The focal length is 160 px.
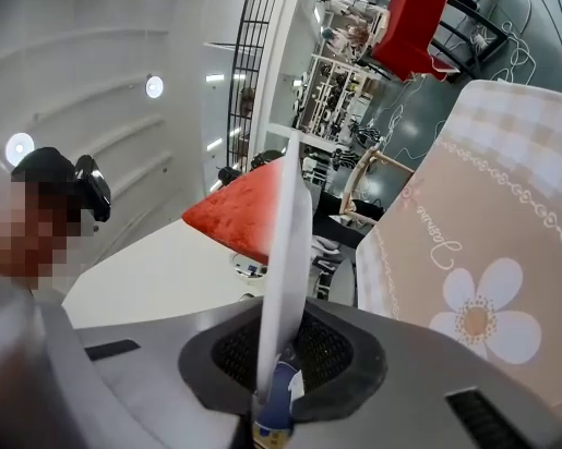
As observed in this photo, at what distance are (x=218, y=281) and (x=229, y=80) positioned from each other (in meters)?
4.994

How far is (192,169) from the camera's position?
215.67 inches

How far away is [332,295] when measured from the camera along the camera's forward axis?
1134 mm

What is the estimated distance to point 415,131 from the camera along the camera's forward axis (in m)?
1.256

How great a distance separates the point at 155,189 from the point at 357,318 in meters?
6.308

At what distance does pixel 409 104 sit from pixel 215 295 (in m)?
3.520

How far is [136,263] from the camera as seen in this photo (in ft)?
6.927

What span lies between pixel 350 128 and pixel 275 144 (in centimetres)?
220.5

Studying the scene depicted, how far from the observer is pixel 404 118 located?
1496 millimetres

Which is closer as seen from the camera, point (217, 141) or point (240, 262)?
point (240, 262)

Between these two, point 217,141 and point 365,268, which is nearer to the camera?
point 365,268

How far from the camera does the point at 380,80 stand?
8.287 feet

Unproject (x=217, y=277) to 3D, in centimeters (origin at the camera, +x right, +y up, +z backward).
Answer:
(-92.3, -77.5, -229.8)

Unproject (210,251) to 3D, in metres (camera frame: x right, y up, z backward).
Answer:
(-1.140, -0.434, -2.552)

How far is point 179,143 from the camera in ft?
14.726

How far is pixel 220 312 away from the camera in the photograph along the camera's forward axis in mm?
80
